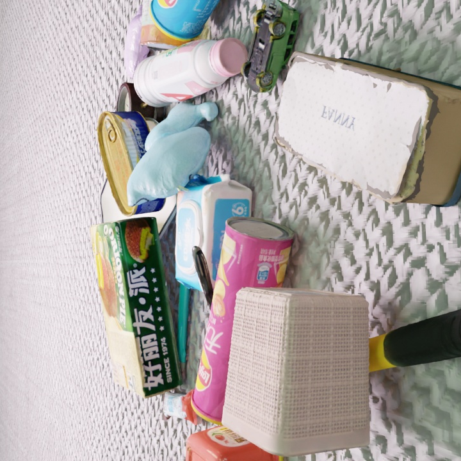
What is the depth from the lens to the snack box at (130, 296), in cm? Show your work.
Edge pixels: (122, 220), (150, 396)
True size across the line of sight: about 25.1 cm
Apparent size = sqrt((150 - 122)^2 + (396 - 220)^2) = 178 px
Focal length: about 590 px
Depth = focal length * true size / apparent size = 590 * 25.1 / 178 = 83.2 cm
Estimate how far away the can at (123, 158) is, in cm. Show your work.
Edge pixels: (117, 111), (139, 214)
True size across the line of sight: about 14.1 cm
Apparent size = sqrt((139 - 117)^2 + (214 - 111)^2) = 105 px
Depth = focal length * true size / apparent size = 590 * 14.1 / 105 = 79.2 cm
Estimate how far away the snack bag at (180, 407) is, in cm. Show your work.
Edge pixels: (163, 414), (196, 414)
True size across the line of sight: about 4.4 cm
Apparent size = 196 - 163 = 33 px
Depth = focal length * true size / apparent size = 590 * 4.4 / 33 = 78.7 cm
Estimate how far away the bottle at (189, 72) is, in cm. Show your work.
Edge pixels: (134, 89), (246, 50)
True size across the line of sight: about 14.6 cm
Apparent size = sqrt((246 - 134)^2 + (89 - 50)^2) = 119 px
Depth = focal length * true size / apparent size = 590 * 14.6 / 119 = 72.4 cm
